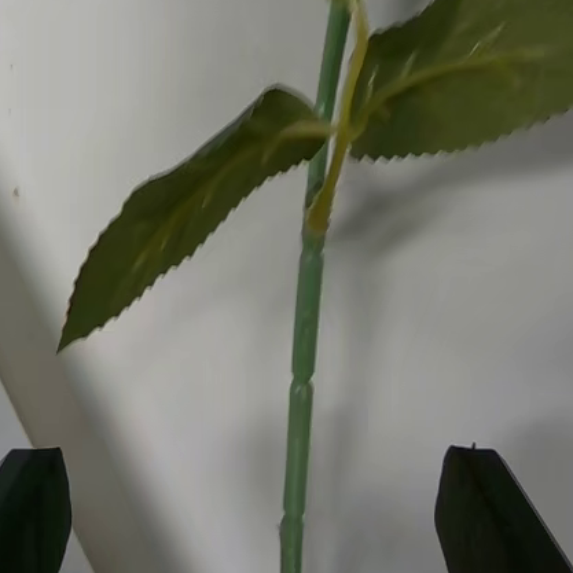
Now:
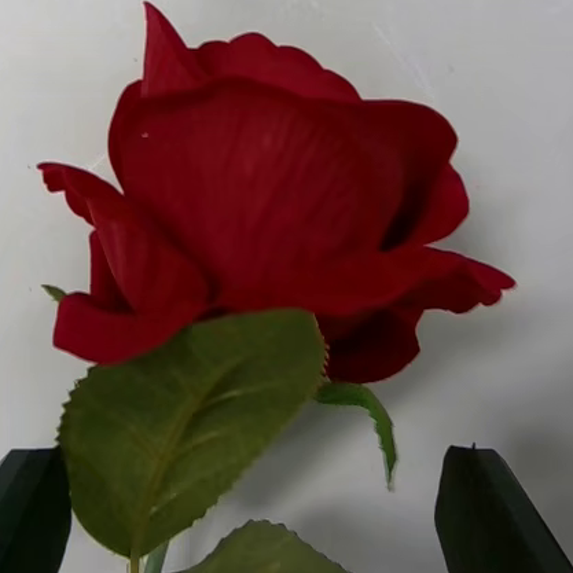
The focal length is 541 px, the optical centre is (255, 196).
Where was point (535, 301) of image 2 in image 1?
out of view
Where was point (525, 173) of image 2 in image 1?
out of view
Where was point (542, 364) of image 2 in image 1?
out of view
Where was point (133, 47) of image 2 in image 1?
out of view
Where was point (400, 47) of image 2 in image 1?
out of view
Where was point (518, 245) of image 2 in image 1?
out of view
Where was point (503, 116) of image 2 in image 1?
out of view
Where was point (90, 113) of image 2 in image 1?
out of view
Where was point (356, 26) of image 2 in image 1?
out of view
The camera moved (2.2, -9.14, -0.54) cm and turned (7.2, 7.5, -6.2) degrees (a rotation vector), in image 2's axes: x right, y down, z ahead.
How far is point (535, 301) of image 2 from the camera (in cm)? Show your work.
In image 1: out of view, so can't triangulate
Depth by eye ≈ 14.0 cm
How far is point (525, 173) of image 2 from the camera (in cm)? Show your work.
In image 1: out of view, so can't triangulate
Depth by eye ≈ 14.3 cm
